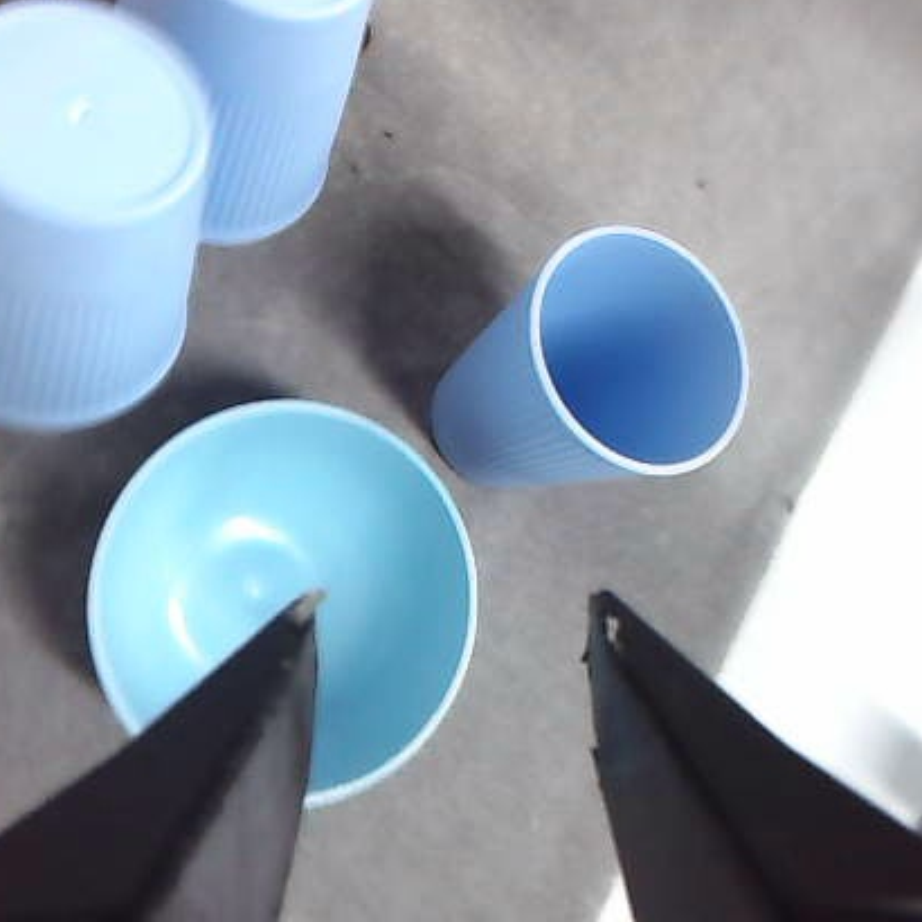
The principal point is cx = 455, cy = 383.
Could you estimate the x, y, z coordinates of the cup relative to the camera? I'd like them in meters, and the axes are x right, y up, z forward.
(0.056, 0.006, 0.393)

